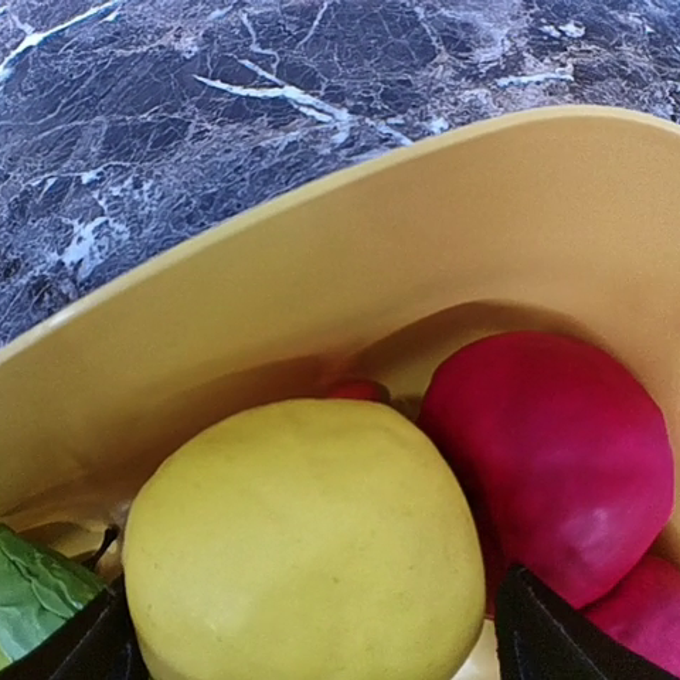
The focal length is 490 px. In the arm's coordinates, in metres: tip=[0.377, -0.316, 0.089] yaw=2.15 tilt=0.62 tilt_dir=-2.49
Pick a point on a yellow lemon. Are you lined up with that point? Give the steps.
Yellow lemon: pixel (301, 546)
Where the gripper would land if lowered vertically: (324, 599)
Error right in the picture ≈ -0.002 m
Error up in the picture ≈ 0.017 m
Picture right, in the arm's axes = (cos(yaw), sin(yaw)) = (cos(2.15), sin(2.15)) = (-0.547, 0.837)
Picture up, in the arm's axes = (-sin(yaw), cos(yaw)) = (-0.837, -0.547)
Move = error right × picture right + error up × picture up = -0.002 × (-0.547, 0.837) + 0.017 × (-0.837, -0.547) = (-0.013, -0.011) m
Goal = tip + move = (0.377, -0.316) + (-0.013, -0.011) = (0.364, -0.327) m
Distance to move = √((-0.013)² + (-0.011)²) = 0.017 m
Lined up (within 0.02 m)? 0.017 < 0.02, so yes
